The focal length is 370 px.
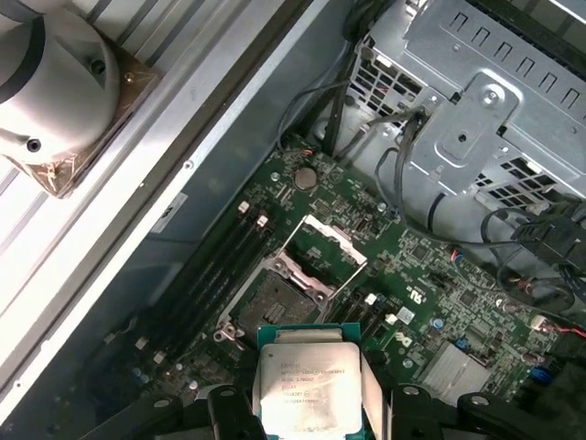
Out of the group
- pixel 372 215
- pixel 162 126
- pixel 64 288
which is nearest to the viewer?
pixel 64 288

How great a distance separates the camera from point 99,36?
13.79 inches

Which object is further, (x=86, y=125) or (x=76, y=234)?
(x=76, y=234)

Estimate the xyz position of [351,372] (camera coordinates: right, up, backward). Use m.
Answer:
(0.026, -0.063, -0.155)

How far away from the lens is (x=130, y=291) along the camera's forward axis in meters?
0.265

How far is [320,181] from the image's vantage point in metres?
0.334

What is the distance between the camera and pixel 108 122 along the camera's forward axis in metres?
0.354

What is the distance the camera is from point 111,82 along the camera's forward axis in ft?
1.121

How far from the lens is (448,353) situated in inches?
12.26

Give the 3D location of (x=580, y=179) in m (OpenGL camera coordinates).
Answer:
(0.200, 0.031, -0.248)

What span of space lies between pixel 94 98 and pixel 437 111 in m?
0.294

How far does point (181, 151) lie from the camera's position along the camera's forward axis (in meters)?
0.185

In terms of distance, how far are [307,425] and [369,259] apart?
0.634ft

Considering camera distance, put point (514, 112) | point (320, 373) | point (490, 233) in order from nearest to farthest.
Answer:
1. point (320, 373)
2. point (514, 112)
3. point (490, 233)

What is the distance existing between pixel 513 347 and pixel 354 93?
0.270m

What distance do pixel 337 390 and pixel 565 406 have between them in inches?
9.06

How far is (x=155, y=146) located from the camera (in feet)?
1.197

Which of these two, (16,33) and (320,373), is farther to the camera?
(16,33)

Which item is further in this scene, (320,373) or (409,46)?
(409,46)

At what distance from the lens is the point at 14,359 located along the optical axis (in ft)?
0.586

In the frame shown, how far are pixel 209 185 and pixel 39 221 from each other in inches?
8.97

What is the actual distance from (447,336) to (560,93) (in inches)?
8.28

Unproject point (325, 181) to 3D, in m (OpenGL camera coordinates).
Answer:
(0.032, 0.039, -0.334)
